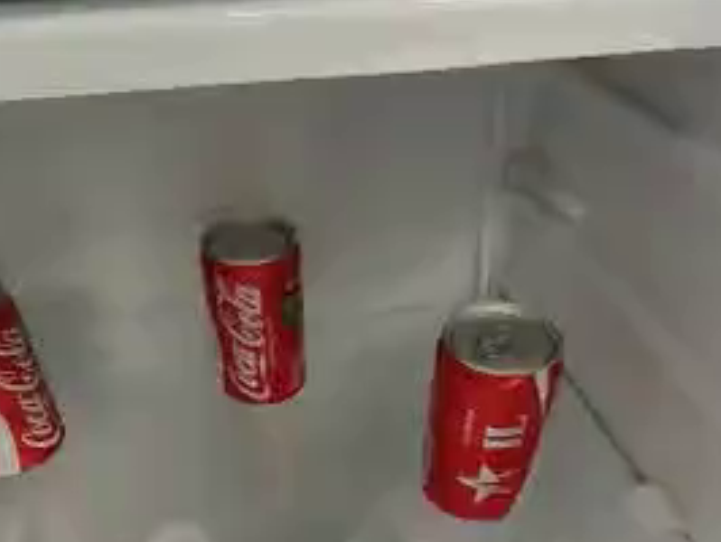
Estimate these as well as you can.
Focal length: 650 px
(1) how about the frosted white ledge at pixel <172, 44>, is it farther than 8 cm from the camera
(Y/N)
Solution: Y.
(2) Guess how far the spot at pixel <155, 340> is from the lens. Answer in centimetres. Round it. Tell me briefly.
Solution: The distance from the camera to the spot at pixel <155, 340> is 49 cm.
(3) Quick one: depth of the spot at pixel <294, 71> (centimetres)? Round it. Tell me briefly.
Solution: Relative to the camera, the spot at pixel <294, 71> sits at a depth of 17 cm.
